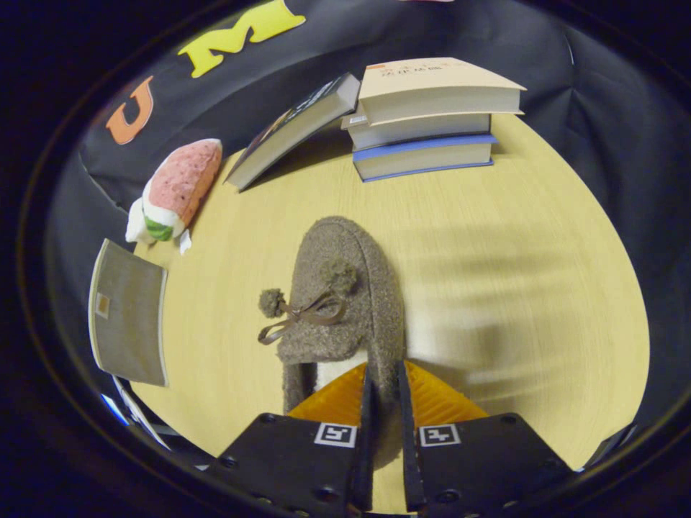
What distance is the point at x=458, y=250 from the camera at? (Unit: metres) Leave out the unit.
0.183

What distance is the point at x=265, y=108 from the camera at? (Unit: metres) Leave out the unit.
0.486

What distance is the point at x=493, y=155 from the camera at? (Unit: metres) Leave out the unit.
0.224

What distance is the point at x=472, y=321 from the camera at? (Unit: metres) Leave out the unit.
0.150

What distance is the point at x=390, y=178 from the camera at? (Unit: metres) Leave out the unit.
0.259

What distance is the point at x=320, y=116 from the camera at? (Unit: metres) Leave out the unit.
0.238

